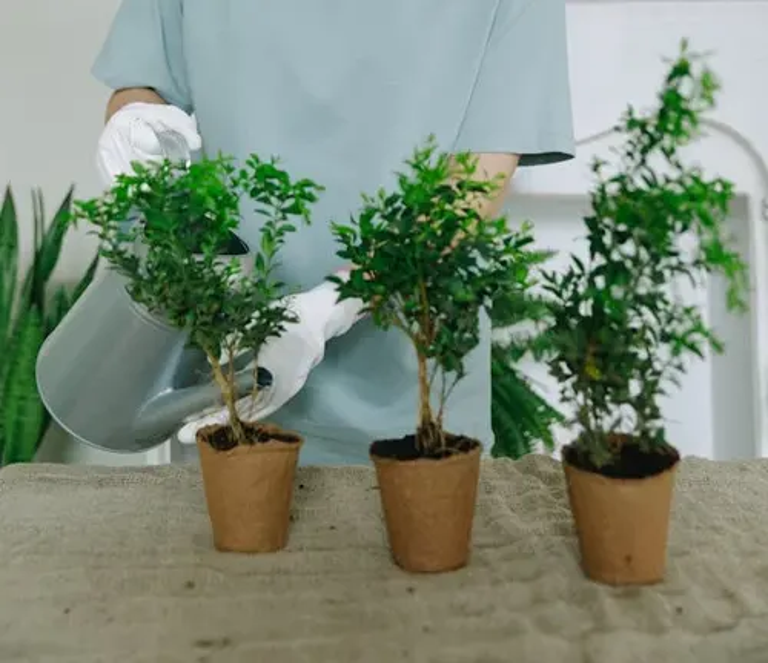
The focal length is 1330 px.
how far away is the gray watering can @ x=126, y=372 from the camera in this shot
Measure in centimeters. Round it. 116
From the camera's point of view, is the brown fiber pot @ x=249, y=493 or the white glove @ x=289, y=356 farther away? white glove
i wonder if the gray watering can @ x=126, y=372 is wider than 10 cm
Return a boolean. True
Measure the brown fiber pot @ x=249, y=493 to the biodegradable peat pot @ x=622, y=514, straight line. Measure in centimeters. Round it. 30
